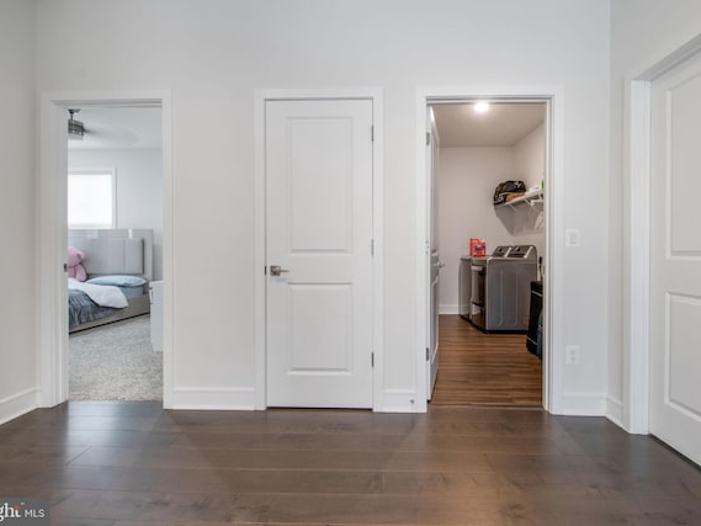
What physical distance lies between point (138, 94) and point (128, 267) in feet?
13.4

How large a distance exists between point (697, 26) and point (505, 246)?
12.7ft

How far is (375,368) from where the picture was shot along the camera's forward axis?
95.4 inches

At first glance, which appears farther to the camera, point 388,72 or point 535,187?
point 535,187

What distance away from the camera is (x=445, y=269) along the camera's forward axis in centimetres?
601

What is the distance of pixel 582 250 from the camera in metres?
2.34

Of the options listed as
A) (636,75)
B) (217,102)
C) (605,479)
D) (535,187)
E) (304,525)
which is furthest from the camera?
(535,187)

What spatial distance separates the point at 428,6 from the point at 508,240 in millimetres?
4159

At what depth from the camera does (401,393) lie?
2.42 metres

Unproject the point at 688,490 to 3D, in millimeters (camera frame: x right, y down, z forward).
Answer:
(1408, 949, 1574)

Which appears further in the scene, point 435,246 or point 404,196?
point 435,246

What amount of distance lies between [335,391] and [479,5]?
2.57 m

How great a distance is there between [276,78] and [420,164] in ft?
3.48

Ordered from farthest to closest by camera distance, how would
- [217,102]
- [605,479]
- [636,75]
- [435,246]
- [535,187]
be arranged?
[535,187], [435,246], [217,102], [636,75], [605,479]

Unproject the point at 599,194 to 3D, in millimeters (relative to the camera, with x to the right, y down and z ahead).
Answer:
(1528, -423, 2328)

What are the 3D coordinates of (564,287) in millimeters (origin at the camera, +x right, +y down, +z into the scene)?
(1322, 152, 2343)

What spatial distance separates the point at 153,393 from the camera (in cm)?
278

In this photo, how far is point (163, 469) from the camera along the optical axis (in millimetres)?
1780

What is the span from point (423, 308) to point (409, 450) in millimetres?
830

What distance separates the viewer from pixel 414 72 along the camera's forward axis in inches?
94.4

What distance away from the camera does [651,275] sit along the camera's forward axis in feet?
6.80

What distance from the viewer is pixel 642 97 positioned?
2.09 meters

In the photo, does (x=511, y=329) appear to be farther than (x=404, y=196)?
Yes
